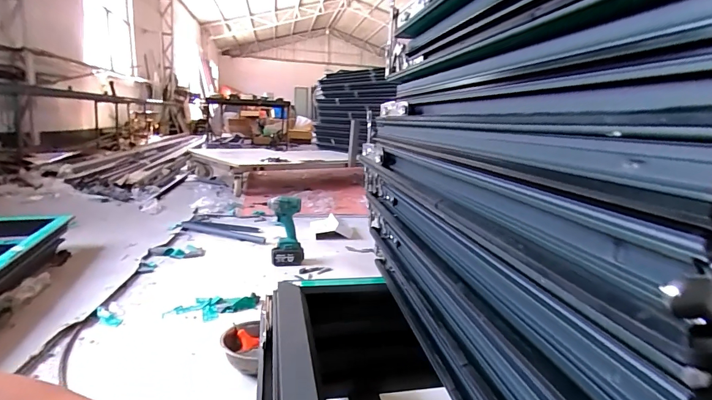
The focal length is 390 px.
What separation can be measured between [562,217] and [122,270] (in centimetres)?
156.5

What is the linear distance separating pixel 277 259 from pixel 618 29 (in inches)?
55.64

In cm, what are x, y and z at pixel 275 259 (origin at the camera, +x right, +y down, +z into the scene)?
(-31.0, 22.6, 151.1)

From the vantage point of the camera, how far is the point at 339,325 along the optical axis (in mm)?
662

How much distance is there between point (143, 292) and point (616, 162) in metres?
1.387

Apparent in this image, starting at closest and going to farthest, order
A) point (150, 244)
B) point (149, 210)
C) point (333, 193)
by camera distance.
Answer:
point (150, 244), point (149, 210), point (333, 193)

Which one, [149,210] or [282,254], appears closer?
[282,254]

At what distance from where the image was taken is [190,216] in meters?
2.211

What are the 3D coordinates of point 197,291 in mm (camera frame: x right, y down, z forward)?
(-512, 295, 1273)

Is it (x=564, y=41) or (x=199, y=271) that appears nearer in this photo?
(x=564, y=41)

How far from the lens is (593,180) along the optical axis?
0.575ft

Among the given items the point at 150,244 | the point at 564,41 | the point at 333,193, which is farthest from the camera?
the point at 333,193

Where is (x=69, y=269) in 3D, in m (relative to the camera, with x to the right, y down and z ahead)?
(-1.037, 0.251, 1.427)

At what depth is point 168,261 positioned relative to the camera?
1526 millimetres

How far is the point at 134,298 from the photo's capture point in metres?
1.211

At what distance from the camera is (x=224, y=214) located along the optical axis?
2213 mm

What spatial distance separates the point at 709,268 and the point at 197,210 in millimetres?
2401

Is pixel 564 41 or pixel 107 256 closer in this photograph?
pixel 564 41

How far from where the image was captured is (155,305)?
119.6 centimetres

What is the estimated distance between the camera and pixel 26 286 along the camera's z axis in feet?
3.799

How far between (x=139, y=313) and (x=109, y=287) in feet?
0.748

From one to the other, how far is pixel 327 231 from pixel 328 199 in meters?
0.645

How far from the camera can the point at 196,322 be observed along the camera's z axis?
1.096 metres
